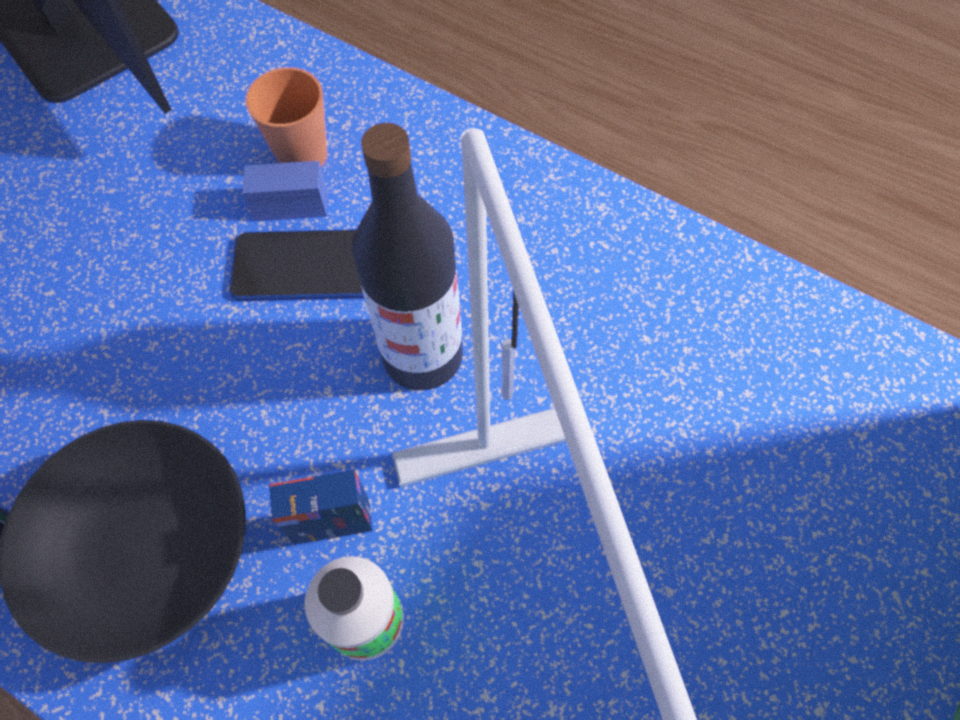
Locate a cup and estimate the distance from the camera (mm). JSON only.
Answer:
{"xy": [289, 105], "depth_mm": 884}

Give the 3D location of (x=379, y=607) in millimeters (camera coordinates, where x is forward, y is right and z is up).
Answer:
(615, -71, -176)

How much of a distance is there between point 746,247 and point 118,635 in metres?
0.662

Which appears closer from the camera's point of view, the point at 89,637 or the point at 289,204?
the point at 89,637

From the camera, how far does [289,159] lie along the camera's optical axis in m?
0.873

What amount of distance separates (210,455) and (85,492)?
116 mm

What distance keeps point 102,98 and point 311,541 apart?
1.844ft

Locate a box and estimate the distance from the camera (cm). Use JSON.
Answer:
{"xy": [321, 507], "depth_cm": 66.2}

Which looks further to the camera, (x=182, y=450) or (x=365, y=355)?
(x=365, y=355)

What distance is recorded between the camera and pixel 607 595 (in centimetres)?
71.2

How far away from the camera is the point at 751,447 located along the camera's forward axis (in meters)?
0.765

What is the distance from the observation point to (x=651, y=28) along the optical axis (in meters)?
2.071

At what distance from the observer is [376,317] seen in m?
0.689

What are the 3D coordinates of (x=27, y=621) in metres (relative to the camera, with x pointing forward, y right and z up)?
(0.666, -0.347, -0.201)

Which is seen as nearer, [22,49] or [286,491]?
[286,491]

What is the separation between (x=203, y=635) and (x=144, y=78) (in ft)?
1.649

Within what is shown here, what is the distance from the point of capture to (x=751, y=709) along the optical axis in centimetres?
67.3

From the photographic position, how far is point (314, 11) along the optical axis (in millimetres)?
2115

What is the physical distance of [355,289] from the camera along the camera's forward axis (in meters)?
0.832
